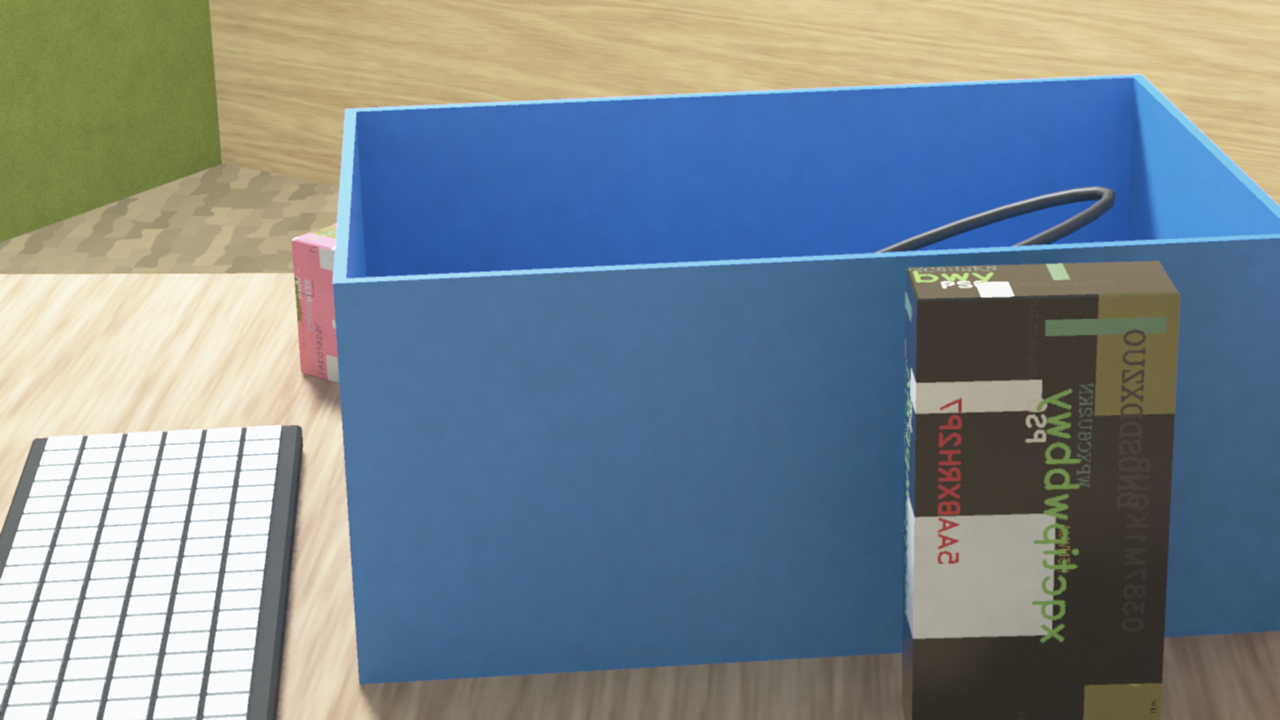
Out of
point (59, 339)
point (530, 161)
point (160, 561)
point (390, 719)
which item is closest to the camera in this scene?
point (390, 719)

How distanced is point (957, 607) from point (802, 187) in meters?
0.362

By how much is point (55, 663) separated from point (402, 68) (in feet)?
12.119

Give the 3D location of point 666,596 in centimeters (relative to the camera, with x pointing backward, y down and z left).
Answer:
(-109.4, 9.5, -1.1)

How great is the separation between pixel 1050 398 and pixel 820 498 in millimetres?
147

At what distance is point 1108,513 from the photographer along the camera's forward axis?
0.980m

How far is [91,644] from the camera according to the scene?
43.22 inches

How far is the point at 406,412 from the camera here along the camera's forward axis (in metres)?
1.058

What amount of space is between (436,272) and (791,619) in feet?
0.977

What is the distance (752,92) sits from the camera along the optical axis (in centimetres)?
129.3

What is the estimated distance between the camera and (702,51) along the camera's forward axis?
4352 millimetres

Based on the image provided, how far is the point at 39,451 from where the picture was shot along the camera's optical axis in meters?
1.304

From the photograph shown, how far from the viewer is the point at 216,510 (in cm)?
122.4

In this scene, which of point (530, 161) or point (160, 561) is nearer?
point (160, 561)

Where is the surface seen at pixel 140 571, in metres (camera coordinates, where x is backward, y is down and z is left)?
(-1.164, 0.090, 0.213)

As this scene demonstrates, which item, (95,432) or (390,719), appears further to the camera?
(95,432)

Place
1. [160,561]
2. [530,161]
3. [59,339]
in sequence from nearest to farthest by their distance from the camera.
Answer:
[160,561]
[530,161]
[59,339]

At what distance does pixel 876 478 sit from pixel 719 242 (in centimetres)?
25.8

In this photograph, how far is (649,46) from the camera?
440.8cm

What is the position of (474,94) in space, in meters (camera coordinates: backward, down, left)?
(-4.645, -0.452, 0.282)

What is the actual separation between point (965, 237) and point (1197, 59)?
104.47 inches

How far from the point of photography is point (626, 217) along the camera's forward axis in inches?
51.40
